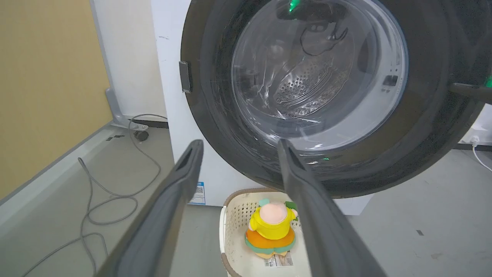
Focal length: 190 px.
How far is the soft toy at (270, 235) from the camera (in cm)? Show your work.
Physical size ≈ 16.4 cm
Edges: (263, 258), (282, 202)
Apparent size = √((282 - 263)² + (258 - 202)²) = 59 px
Distance = focal length × physical size / apparent size = 190 × 16.4 / 59 = 52.8 cm
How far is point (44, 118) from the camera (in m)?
0.653
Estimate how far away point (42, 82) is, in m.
0.629
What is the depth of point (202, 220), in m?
0.622
